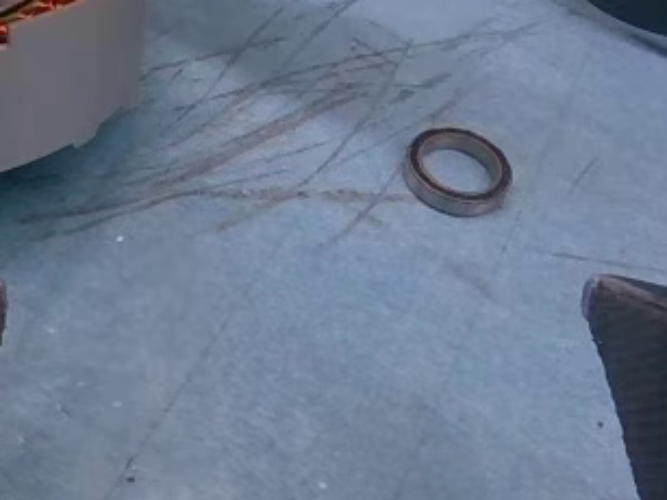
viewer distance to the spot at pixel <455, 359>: 149 millimeters
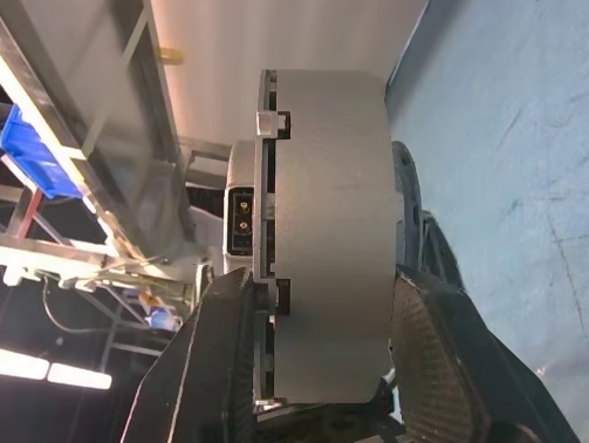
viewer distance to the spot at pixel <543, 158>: 324 millimeters
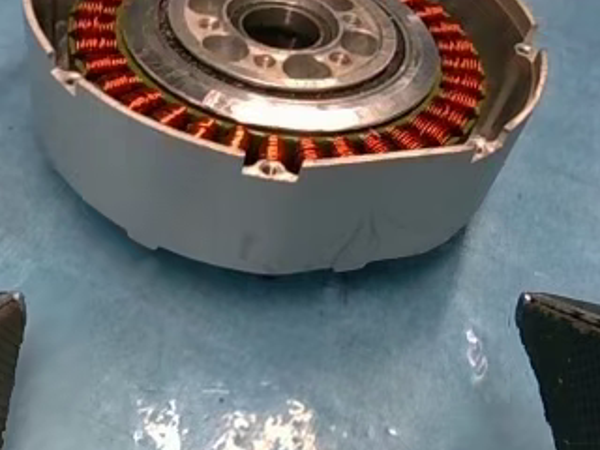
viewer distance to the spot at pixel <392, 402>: 117 millimeters
